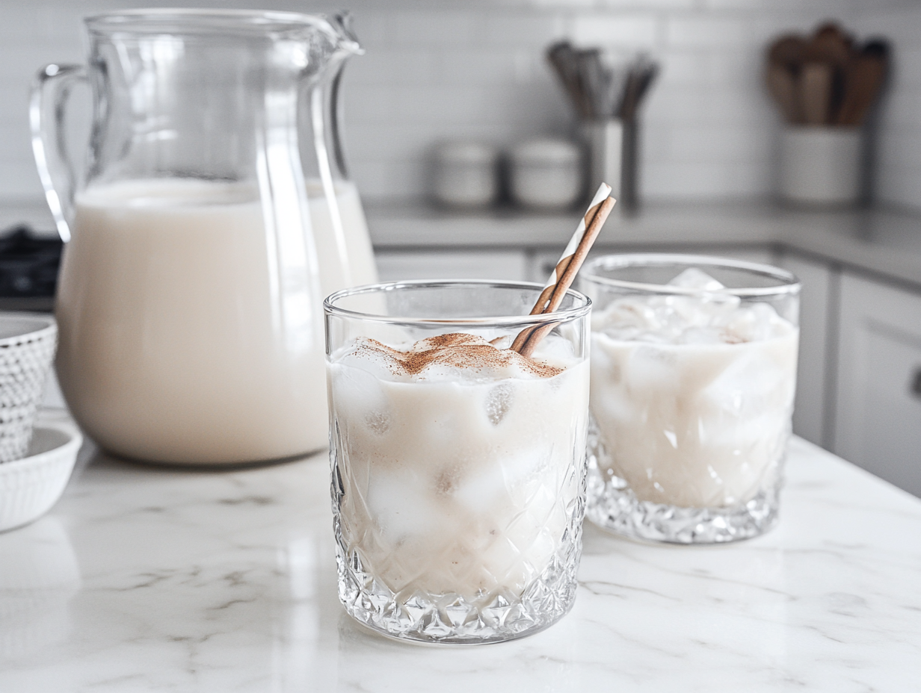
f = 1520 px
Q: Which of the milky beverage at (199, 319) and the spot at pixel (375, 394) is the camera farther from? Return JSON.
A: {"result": "milky beverage at (199, 319)"}
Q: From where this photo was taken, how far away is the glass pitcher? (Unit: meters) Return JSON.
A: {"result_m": 0.776}
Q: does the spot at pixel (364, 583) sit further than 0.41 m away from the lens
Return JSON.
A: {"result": true}
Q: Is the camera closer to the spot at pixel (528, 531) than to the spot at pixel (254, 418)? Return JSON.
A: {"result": true}
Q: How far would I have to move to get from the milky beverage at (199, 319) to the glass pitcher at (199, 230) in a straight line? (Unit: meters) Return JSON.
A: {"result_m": 0.046}
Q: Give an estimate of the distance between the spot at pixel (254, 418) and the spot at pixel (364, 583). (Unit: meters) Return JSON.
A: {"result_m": 0.176}
